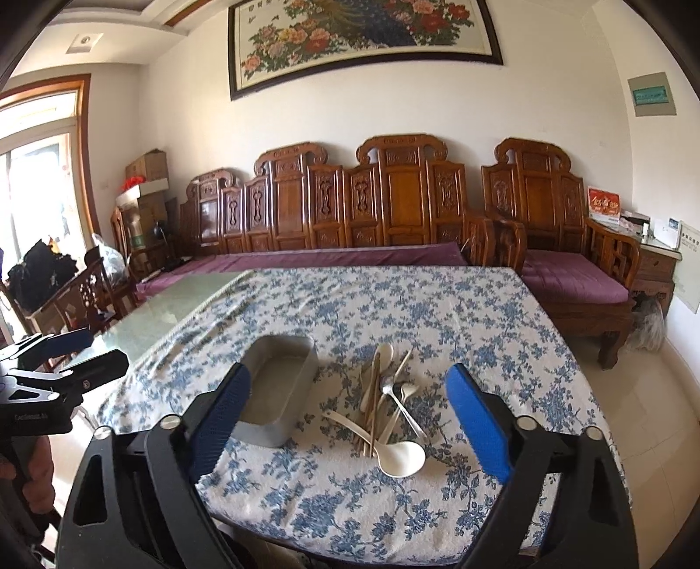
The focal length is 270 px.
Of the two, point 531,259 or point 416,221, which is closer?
point 531,259

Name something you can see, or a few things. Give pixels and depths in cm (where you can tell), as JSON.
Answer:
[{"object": "large white spoon", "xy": [400, 458], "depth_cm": 28.9}, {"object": "empty grey metal tray", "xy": [280, 389], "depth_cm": 43.7}, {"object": "glass-topped table", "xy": [183, 301]}, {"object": "blue-flowered tablecloth", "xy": [437, 315], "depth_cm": 59.5}, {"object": "carved wooden sofa", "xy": [372, 205], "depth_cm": 147.4}]

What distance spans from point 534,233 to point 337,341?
53.13 inches

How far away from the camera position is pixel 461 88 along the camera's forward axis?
1.11 metres

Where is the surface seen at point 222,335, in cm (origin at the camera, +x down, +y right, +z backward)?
(9.9, -31.0, -60.9)

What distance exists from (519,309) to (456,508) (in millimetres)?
511

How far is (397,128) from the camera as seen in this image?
4.363 ft

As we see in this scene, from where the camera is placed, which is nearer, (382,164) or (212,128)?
(382,164)

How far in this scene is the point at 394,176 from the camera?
1401mm

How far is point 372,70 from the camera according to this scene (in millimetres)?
1190

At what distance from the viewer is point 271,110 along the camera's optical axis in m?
1.43

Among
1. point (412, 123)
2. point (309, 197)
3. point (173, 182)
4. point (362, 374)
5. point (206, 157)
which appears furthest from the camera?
point (173, 182)

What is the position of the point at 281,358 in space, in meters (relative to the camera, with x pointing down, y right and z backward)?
(0.124, -0.132, -0.514)

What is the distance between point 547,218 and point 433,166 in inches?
28.83

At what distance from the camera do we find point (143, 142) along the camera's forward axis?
172.1 centimetres

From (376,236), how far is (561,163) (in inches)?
49.75

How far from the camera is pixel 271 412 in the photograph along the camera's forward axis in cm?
39.2

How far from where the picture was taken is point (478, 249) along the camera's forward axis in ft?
3.34
